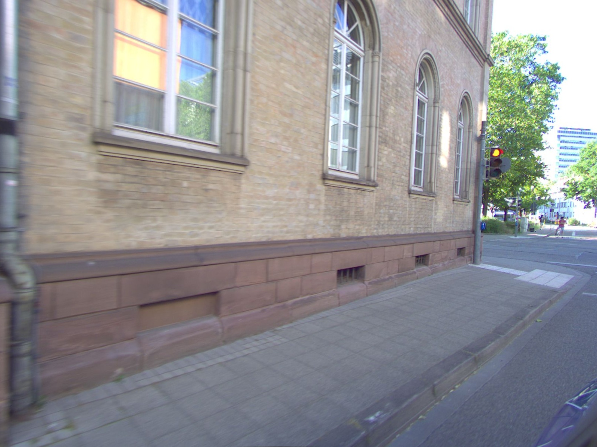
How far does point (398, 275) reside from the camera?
6.86m

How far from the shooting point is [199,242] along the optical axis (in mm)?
3451

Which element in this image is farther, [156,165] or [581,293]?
[581,293]

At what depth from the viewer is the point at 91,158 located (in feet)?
8.67

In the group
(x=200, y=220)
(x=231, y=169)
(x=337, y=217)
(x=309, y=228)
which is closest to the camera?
(x=200, y=220)

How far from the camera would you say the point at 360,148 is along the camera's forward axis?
617 cm

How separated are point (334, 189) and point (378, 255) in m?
1.62

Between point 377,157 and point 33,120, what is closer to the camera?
point 33,120

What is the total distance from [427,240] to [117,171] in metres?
6.73

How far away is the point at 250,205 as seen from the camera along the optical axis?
3.96 metres

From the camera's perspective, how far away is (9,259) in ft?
7.07

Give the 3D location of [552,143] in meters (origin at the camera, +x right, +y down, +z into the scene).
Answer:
(19.91, -6.02, 30.01)

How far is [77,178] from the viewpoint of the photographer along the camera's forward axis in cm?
258

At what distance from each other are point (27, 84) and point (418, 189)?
6.66m

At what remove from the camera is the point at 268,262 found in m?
4.09

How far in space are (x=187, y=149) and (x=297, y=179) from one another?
1629 millimetres

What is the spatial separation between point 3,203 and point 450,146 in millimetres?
9144

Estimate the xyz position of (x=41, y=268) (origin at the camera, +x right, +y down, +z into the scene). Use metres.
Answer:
(-1.69, 0.28, 2.36)

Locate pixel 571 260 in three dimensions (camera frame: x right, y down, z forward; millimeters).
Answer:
(9245, 1209, 13073)

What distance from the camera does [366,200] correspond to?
5993 mm

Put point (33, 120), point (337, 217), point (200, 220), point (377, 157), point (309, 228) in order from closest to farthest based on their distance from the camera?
point (33, 120) < point (200, 220) < point (309, 228) < point (337, 217) < point (377, 157)

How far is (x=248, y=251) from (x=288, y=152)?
50.5 inches
